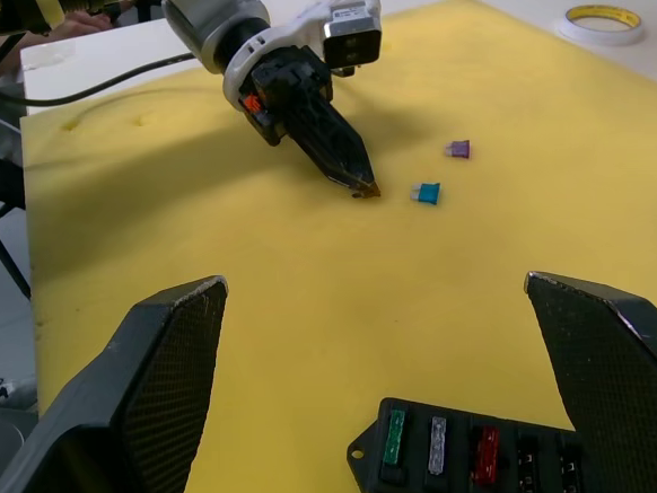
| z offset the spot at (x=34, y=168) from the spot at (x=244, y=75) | 5 cm |
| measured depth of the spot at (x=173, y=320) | 7 cm |
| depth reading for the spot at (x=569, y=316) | 9 cm |
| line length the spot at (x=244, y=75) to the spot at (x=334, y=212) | 11 cm |
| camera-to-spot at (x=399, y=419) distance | 17 cm |
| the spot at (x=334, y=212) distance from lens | 29 cm |
